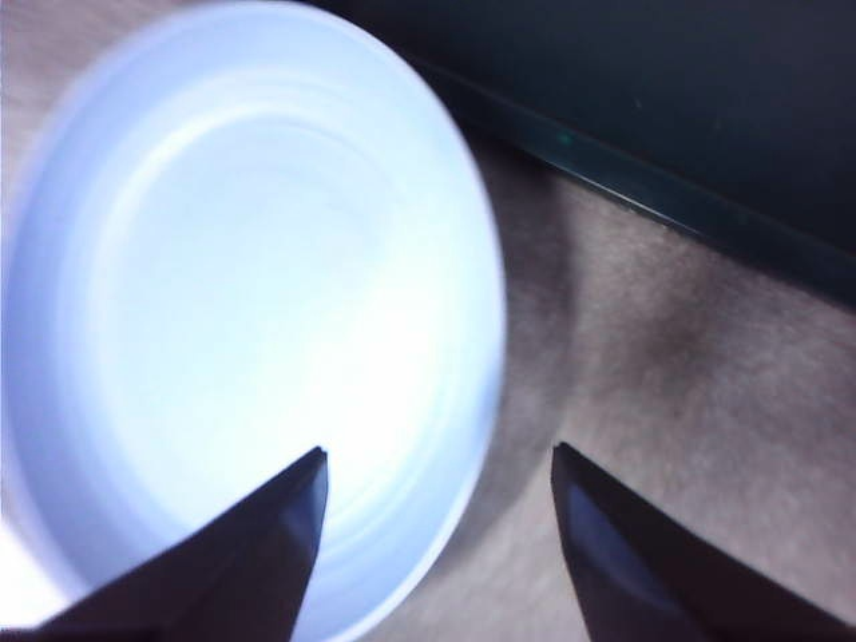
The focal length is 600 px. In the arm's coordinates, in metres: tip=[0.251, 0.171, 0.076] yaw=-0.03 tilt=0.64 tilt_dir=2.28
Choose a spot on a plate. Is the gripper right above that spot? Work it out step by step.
Plate: at (254, 274)
Going straight down, the gripper lands at: (524, 439)
Error right in the picture ≈ -0.093 m
Error up in the picture ≈ 0.051 m
Picture right, in the arm's axes = (cos(yaw), sin(yaw)) = (cos(-0.03), sin(-0.03)) = (1.000, -0.030)
Picture up, in the arm's axes = (-sin(yaw), cos(yaw)) = (0.030, 1.000)
Move = error right × picture right + error up × picture up = -0.093 × (1.000, -0.030) + 0.051 × (0.030, 1.000) = (-0.091, 0.054) m
Goal = tip + move = (0.251, 0.171) + (-0.091, 0.054) = (0.160, 0.225) m
Distance to move = √((-0.091)² + 0.054²) = 0.106 m
Lined up (within 0.02 m)? 0.106 ≥ 0.02, so no
